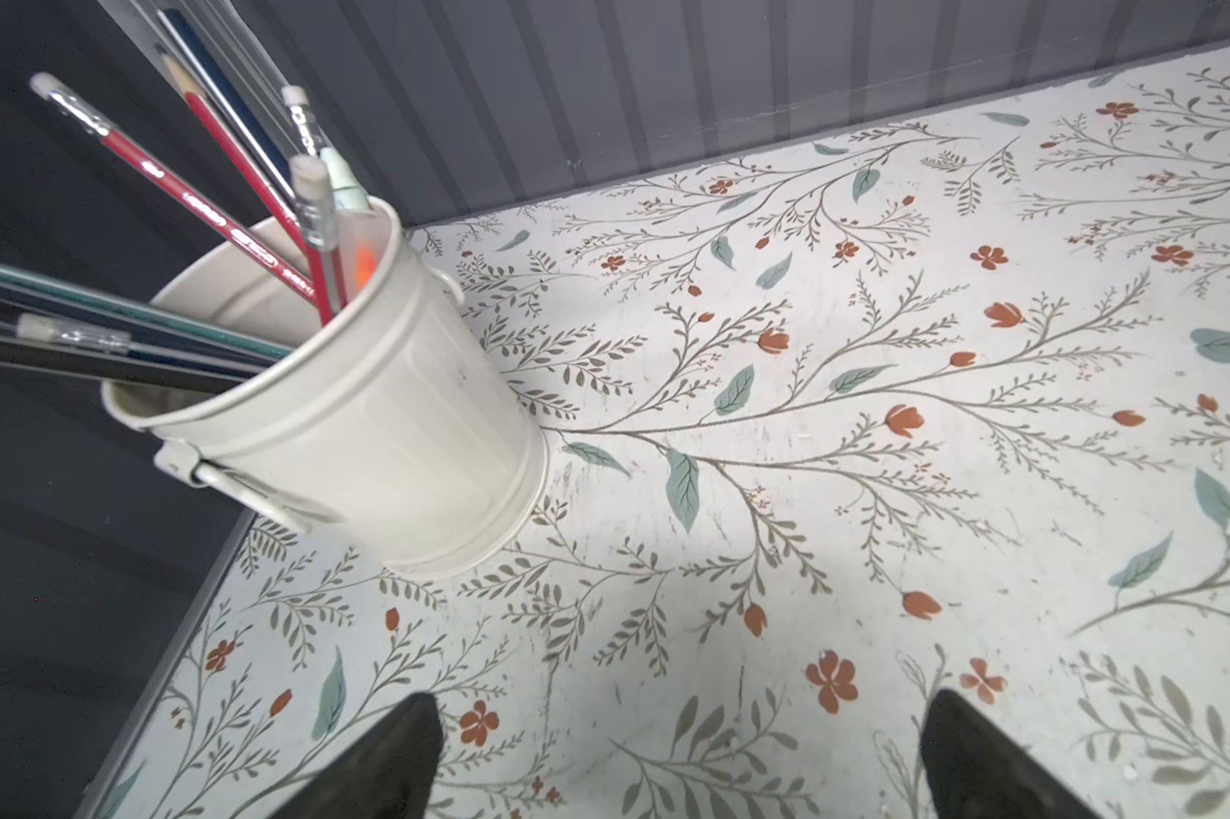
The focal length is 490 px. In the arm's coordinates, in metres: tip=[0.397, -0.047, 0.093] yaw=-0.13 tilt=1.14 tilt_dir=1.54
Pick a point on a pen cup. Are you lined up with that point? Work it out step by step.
Pen cup: at (379, 436)
Going straight down, the gripper lands at: (735, 769)
Offset right in the image ≈ -0.099 m
Offset up in the image ≈ 0.080 m
Image right, in the arm's axes = (cos(yaw), sin(yaw)) = (cos(-0.13), sin(-0.13)) = (0.992, -0.130)
Image up, in the arm's axes = (-sin(yaw), cos(yaw)) = (0.130, 0.992)
Move = offset right × image right + offset up × image up = -0.099 × (0.992, -0.130) + 0.080 × (0.130, 0.992) = (-0.088, 0.092) m
New position = tip + move = (0.397, -0.047) + (-0.088, 0.092) = (0.309, 0.045) m
Length of the move = √((-0.088)² + 0.092²) = 0.127 m
Lined up (within 0.02 m)? 0.127 ≥ 0.02, so no
